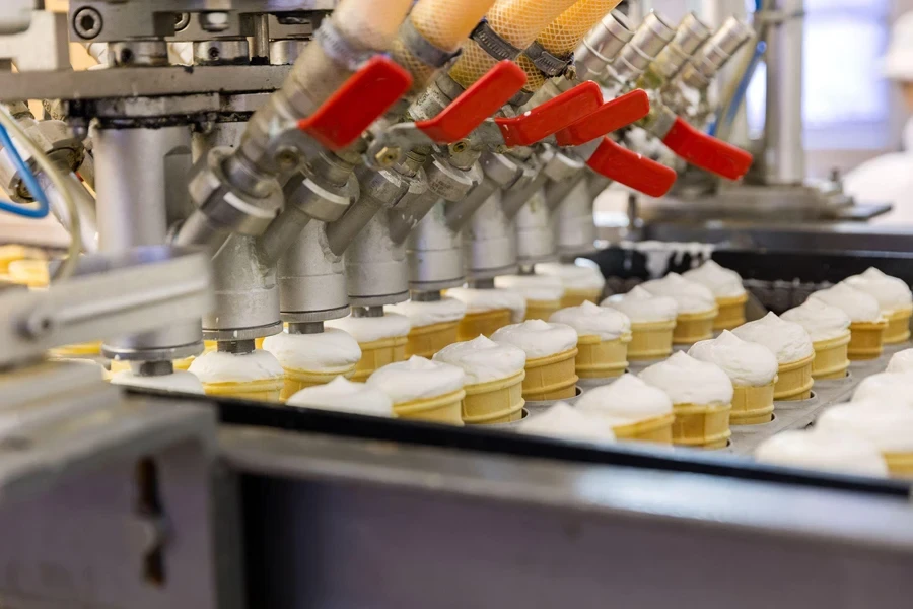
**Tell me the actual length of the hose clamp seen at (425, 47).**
approx. 0.036 m

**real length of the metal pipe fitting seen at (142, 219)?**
approx. 0.152 m

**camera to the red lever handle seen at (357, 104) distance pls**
approx. 1.039 m

